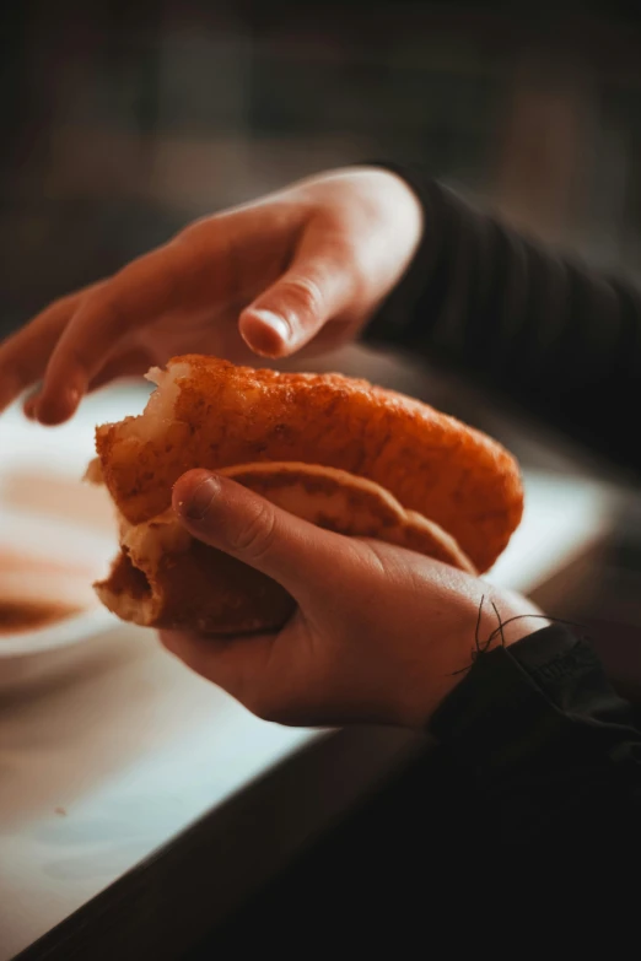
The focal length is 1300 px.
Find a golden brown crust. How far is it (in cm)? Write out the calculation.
Location: (321, 437)
Edge pixels: (103, 426), (520, 481)
Size in pixels = √((520 - 103)² + (481 - 426)²) = 421 px
Physical size ≈ 12.5 cm
Distance = focal length × physical size / size in pixels = 1300 × 12.5 / 421 = 38.6 cm
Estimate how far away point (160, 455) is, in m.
0.374
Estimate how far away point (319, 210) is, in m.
0.489
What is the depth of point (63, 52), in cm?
52.2
